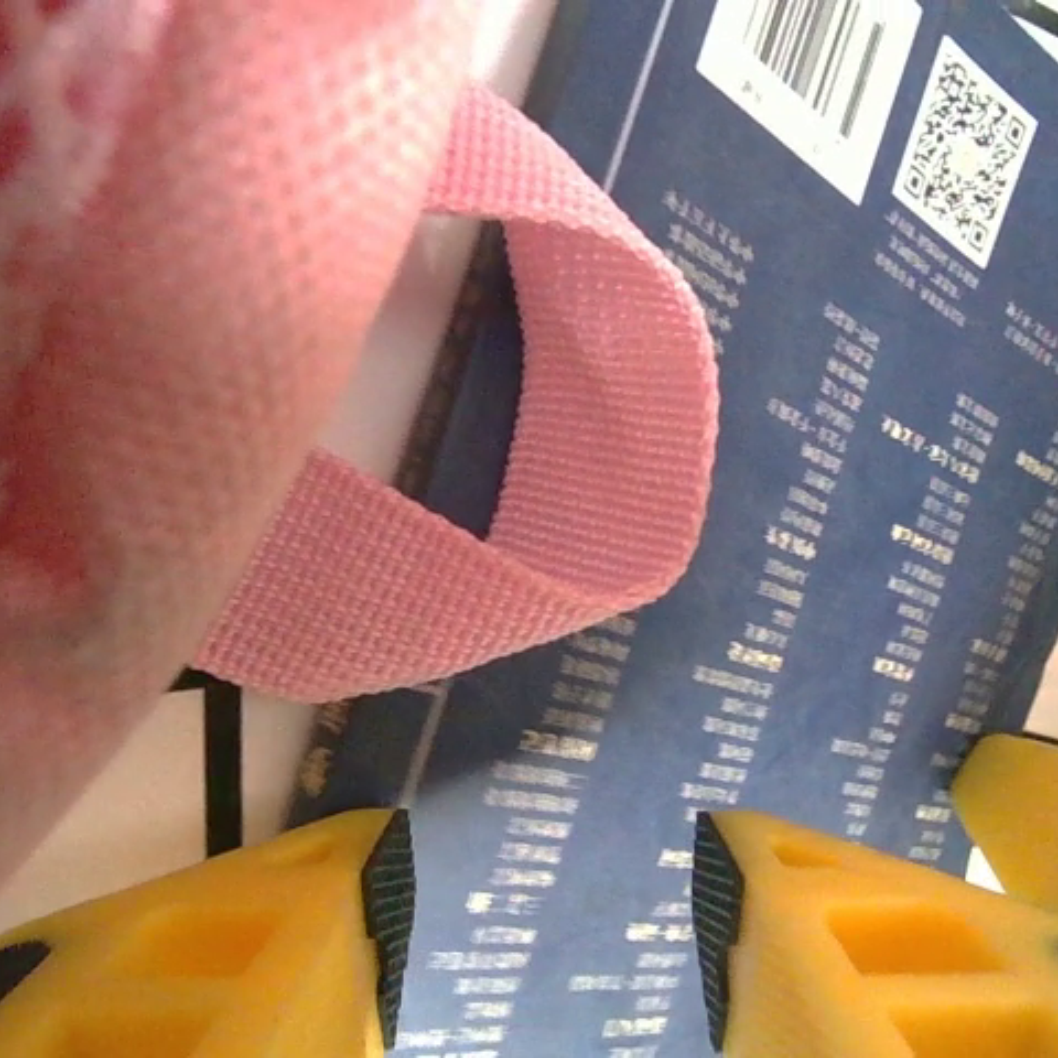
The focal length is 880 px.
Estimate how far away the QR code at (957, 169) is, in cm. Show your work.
Actual size ~ 2.5 cm
Edges: (935, 232), (991, 79)
Size in the image = sqrt((991 - 935)**2 + (232 - 79)**2) = 163 px
Depth = focal length * actual size / size in the image = 880 * 2.5 / 163 = 13.5 cm
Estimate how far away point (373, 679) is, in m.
0.09
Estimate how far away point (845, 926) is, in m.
0.07
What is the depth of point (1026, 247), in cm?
14.0
